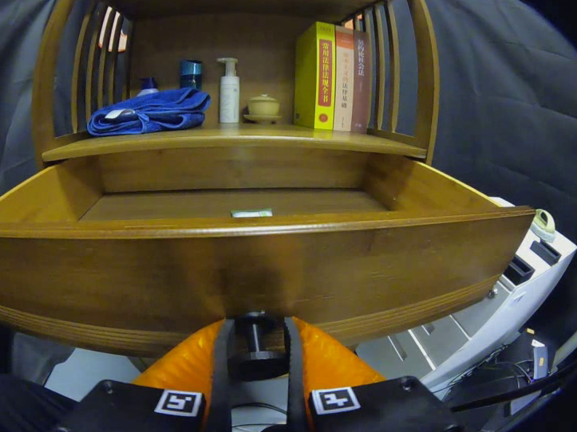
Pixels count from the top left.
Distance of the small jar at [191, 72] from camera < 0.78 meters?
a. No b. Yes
b
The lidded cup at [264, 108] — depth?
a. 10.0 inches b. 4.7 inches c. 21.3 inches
c
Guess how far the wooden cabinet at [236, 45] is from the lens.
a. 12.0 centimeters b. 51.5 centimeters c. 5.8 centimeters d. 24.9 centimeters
b
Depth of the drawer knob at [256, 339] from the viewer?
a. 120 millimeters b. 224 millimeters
a
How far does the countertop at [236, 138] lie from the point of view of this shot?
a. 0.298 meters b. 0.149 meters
a
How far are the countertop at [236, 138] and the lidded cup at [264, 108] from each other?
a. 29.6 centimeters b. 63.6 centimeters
a
